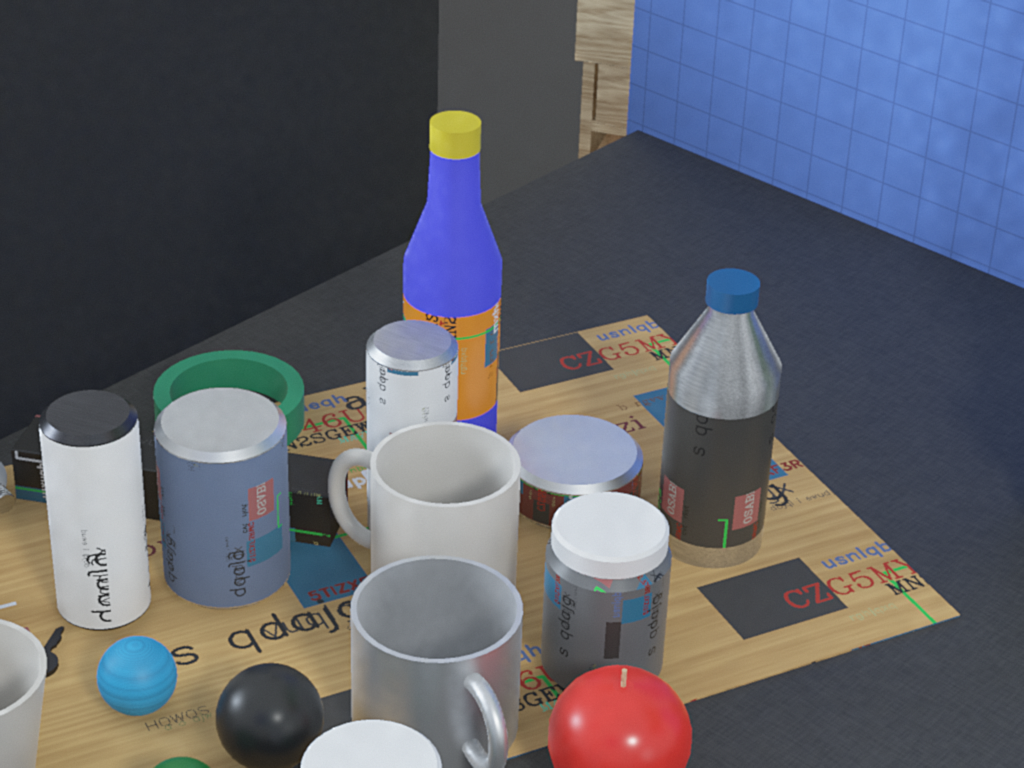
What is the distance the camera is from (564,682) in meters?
1.212

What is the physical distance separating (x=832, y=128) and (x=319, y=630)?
2.123ft

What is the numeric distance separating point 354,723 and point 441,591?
0.224 metres

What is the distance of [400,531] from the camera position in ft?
3.997

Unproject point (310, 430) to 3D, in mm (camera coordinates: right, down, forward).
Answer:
(-131, 30, 1431)

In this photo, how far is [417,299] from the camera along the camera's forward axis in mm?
1336

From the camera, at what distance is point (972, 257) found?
164.1 centimetres

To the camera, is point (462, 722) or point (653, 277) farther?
point (653, 277)

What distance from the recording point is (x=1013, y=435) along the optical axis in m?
1.454

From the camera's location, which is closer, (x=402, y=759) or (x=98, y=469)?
(x=402, y=759)

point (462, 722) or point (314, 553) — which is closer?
point (462, 722)

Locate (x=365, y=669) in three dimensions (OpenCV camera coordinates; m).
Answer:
(-0.076, 0.148, 1.141)

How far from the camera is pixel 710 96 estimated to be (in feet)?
5.758

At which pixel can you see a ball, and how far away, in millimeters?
(269,716), 1125 millimeters

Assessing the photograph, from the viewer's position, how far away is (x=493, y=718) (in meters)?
1.106

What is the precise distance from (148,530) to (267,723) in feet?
0.806

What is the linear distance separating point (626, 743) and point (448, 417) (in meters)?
0.259

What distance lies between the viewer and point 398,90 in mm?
1960
